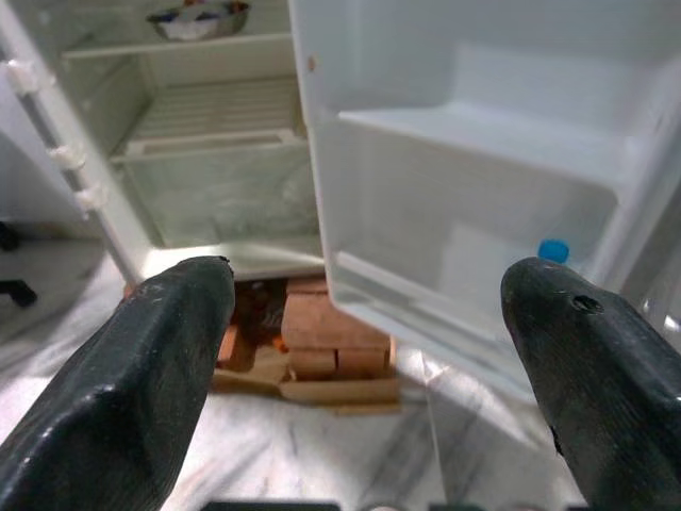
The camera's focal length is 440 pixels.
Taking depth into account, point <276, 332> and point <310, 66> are 697 mm apart.
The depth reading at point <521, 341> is 93 mm.
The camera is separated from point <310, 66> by 431 mm.
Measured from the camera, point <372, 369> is 839 mm away.
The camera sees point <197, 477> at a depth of 805 mm.
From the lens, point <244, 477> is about 802 mm away.
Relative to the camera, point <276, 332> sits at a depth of 1006 mm.
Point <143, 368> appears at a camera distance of 59 mm.
